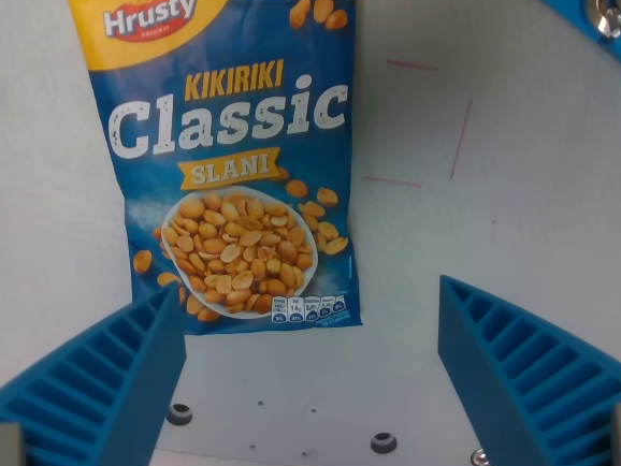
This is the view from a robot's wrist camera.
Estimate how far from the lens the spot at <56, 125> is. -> around 285 millimeters
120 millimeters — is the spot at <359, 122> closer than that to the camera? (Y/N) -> N
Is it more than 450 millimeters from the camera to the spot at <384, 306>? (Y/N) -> N
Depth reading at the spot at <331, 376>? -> around 341 millimeters
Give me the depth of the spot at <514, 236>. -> around 311 millimeters
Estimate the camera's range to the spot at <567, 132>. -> around 291 millimeters
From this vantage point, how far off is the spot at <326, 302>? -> around 310 millimeters
